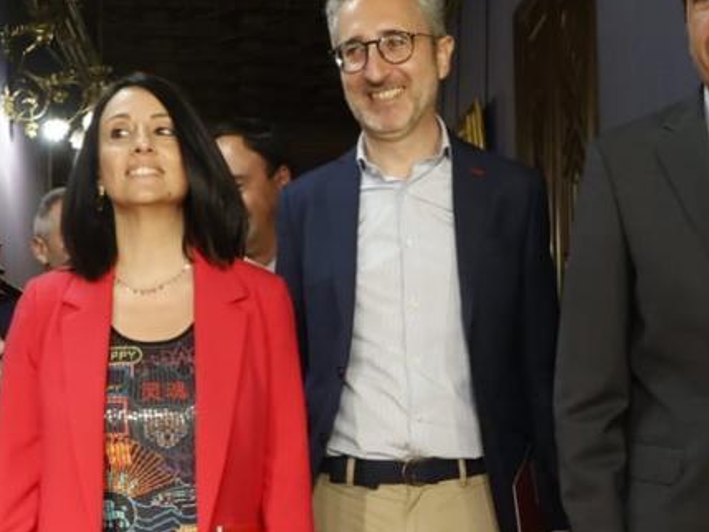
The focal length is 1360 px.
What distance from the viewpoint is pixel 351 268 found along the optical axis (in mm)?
2391

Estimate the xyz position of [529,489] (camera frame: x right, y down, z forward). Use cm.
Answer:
(30, 39, 233)

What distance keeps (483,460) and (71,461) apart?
0.77 metres

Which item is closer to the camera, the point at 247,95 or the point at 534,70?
the point at 534,70

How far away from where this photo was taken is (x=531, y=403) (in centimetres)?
237

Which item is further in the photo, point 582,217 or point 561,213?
point 561,213

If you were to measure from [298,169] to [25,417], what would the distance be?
520 inches

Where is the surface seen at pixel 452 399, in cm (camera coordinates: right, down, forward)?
(17, 23, 233)

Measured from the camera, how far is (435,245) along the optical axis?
2.40m

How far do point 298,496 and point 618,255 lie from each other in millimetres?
586

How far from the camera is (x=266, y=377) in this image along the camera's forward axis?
6.52ft

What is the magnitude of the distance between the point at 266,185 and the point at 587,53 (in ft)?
8.61

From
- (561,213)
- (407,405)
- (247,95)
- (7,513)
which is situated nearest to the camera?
(7,513)

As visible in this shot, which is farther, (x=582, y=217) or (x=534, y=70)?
(x=534, y=70)

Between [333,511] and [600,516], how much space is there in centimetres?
55

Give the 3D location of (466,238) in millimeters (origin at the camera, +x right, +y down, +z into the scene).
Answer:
(193, -45, 2359)

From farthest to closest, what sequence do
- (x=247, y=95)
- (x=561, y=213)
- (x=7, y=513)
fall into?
1. (x=247, y=95)
2. (x=561, y=213)
3. (x=7, y=513)

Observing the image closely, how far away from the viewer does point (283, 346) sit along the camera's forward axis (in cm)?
202

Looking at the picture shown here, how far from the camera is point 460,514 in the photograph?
7.48ft

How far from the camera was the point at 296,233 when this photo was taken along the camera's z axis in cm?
251

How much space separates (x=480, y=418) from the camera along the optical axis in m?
2.30

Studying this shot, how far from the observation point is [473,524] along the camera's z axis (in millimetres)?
2283

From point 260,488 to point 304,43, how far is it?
957cm
